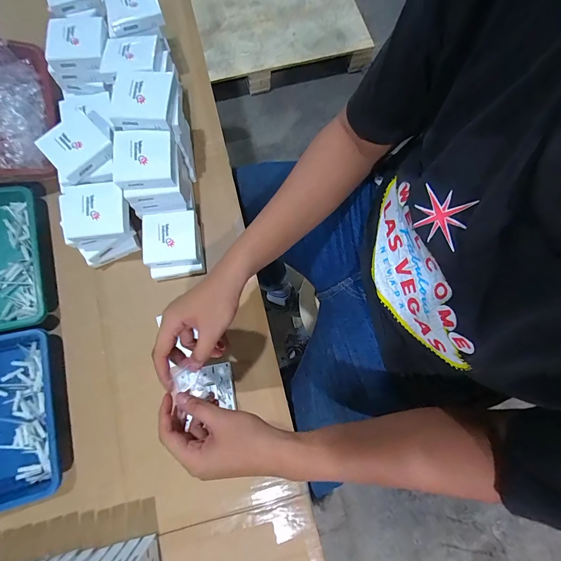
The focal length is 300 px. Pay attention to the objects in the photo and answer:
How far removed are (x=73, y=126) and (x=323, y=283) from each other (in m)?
0.448

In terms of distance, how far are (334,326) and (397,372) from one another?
0.361 ft

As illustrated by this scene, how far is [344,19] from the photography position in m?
1.483

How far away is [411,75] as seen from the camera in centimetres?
29.3

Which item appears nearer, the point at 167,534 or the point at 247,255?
the point at 247,255

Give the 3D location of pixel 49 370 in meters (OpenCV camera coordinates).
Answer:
(-0.361, 0.141, 0.476)

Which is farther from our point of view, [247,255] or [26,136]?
[26,136]

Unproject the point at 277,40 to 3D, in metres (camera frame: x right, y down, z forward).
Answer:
(-0.013, -1.100, 1.392)

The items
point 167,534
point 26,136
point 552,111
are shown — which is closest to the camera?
point 552,111

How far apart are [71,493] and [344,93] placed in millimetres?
1750

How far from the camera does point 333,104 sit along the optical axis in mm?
1506

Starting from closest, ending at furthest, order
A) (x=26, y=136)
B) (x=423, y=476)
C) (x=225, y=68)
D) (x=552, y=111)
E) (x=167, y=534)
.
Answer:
(x=552, y=111), (x=423, y=476), (x=167, y=534), (x=26, y=136), (x=225, y=68)

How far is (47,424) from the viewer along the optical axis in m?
0.465

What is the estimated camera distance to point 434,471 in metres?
0.323

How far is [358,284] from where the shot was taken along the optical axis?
452 millimetres

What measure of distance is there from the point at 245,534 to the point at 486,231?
51.3cm

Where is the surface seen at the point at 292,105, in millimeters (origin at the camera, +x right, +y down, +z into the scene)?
(59, -822, 1428)

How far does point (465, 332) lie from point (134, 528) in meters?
0.524

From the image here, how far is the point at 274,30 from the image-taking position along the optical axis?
4.587ft

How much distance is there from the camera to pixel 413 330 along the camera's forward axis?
368mm

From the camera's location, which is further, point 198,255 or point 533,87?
point 198,255

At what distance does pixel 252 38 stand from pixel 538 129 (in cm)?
153.1

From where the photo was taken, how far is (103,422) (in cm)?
49.6
